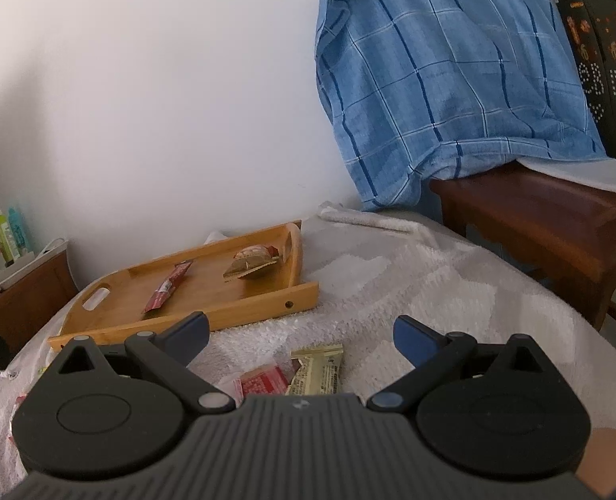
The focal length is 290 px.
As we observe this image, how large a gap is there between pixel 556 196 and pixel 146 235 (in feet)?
2.847

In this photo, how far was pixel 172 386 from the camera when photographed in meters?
0.060

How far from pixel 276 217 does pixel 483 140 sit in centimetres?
48.6

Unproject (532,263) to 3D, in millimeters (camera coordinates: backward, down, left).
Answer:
(-291, 19, -278)

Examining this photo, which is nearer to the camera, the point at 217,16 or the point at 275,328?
the point at 275,328

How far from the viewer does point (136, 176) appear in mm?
638

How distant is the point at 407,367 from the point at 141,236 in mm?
717

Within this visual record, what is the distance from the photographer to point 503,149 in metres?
0.440

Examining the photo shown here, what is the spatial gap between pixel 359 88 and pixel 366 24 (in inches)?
5.47

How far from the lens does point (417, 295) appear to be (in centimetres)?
25.8

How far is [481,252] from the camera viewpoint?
313 mm

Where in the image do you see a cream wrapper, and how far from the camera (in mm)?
(319, 368), 200 mm

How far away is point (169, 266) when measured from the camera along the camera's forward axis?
49.6 centimetres

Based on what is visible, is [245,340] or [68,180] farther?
[68,180]

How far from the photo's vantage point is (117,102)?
565 millimetres

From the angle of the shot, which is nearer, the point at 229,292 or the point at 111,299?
the point at 229,292

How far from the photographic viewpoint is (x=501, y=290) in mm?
245

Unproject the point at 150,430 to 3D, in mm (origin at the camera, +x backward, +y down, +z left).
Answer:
(-43, 35, 30)

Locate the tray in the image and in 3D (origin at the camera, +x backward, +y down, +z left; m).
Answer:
(265,304), at (-0.276, 0.052, 0.040)
